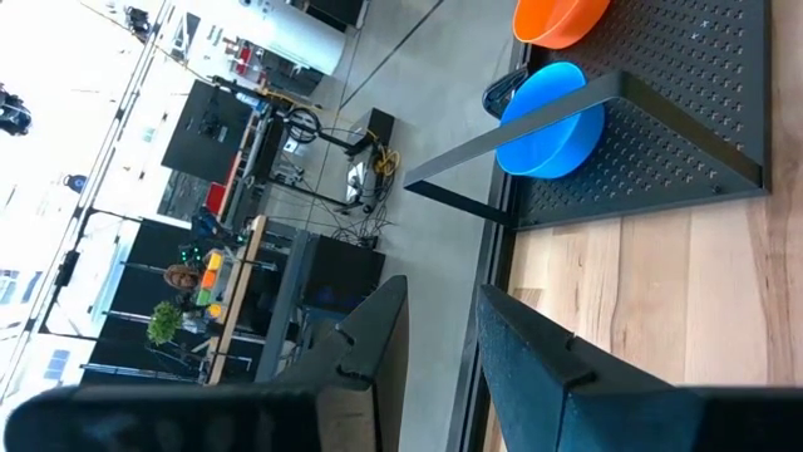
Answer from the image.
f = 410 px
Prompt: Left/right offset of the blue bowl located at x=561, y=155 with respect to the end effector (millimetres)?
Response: 134 mm to the right or so.

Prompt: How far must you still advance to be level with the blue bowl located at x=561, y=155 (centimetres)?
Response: 28.1 cm more.

